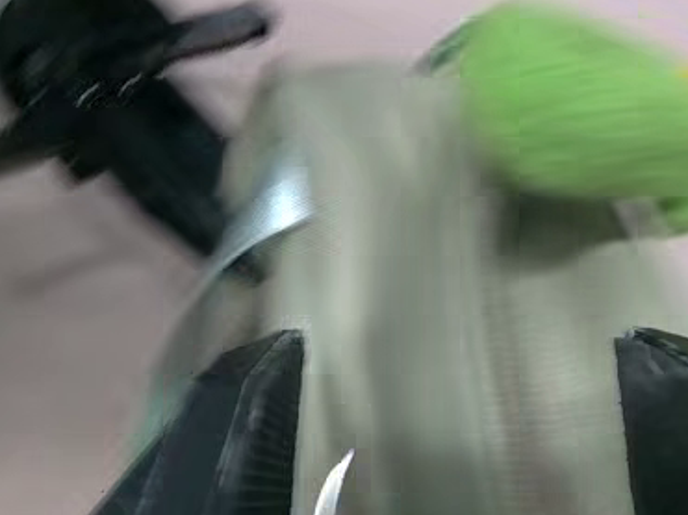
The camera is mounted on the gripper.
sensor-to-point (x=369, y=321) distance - 13.2 centimetres
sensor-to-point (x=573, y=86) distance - 13.2 centimetres
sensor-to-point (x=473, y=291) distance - 13.3 centimetres
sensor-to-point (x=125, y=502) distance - 6.5 centimetres
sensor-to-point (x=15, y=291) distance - 25.3 centimetres
